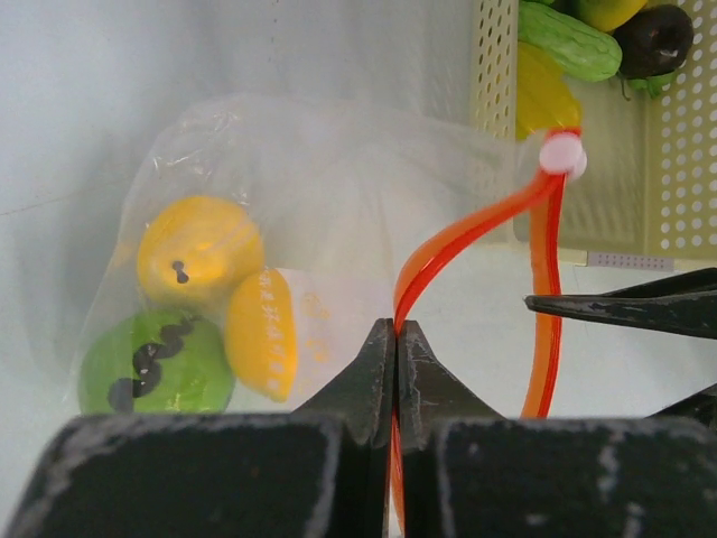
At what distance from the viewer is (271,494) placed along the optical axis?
0.03 meters

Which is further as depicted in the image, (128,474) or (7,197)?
(7,197)

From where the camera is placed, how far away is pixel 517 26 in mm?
333

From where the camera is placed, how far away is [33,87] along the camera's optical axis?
32.7cm

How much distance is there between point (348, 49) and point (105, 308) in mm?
256

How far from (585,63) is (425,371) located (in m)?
0.38

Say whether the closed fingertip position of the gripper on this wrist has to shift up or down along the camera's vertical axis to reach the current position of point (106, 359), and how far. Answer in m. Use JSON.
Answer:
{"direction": "down", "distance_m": 0.029}

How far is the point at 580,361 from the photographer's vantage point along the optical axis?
1.358 ft

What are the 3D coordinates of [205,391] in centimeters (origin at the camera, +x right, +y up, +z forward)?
(-8.4, -6.9, 27.8)

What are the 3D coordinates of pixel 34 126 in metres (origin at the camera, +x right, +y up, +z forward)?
(-0.206, 0.091, 0.327)

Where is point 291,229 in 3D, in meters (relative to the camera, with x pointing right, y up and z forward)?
(-0.048, 0.029, 0.360)

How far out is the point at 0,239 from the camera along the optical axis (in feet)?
1.05

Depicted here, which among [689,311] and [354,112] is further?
[354,112]

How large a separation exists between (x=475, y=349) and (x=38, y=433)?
308 millimetres

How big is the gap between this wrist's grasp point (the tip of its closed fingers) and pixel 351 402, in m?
0.07

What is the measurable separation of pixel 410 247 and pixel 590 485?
35.3 centimetres

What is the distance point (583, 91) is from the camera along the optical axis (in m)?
0.42

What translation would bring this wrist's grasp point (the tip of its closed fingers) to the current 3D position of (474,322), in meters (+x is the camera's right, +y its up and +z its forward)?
(0.084, -0.025, 0.243)

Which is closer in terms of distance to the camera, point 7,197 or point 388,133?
point 7,197

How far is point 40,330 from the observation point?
0.32 metres

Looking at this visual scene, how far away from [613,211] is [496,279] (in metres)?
0.14

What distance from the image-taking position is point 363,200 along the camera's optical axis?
0.37 meters

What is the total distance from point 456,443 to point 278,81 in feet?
1.21

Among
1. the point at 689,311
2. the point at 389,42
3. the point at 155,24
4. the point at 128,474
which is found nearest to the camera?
the point at 128,474

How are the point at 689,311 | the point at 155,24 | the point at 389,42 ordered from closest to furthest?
1. the point at 689,311
2. the point at 155,24
3. the point at 389,42

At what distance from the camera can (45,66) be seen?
1.081 feet

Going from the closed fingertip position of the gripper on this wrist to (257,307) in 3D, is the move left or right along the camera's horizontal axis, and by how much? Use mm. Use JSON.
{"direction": "left", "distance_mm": 71}
